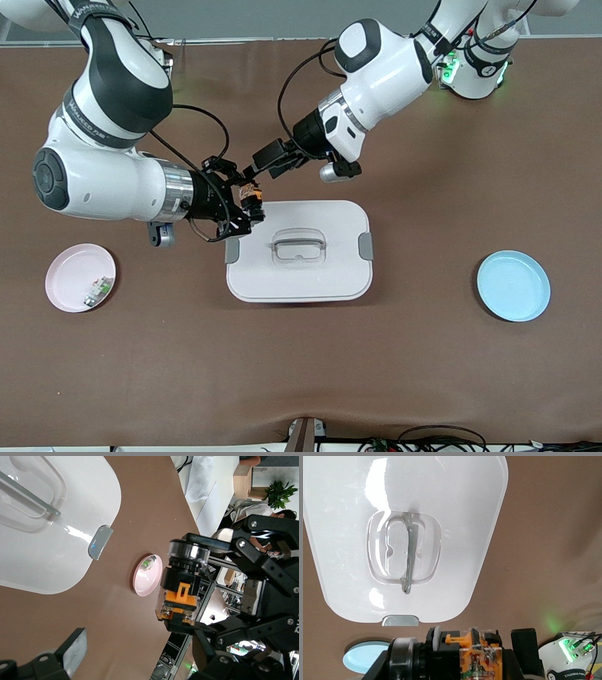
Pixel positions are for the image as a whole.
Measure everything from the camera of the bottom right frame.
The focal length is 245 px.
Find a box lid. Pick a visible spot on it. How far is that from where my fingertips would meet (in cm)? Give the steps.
Where the fingertips would meet: at (446, 658), depth ≈ 16.4 cm
Box lid: at (342, 513), depth ≈ 28.5 cm
Forward = object depth − fingertip depth = 28.5 − 16.4 = 12.1 cm
Right of the fingertips ≈ -13.0 cm
Down from the fingertips ≈ -12.7 cm
Straight-line distance = √(forward² + right² + down²) = √(12.1² + (-13.0)² + (-12.7)²) = 21.8 cm
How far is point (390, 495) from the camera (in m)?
0.28
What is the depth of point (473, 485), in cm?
28.7
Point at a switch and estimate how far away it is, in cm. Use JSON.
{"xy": [448, 669], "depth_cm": 13.5}
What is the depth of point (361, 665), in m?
0.79
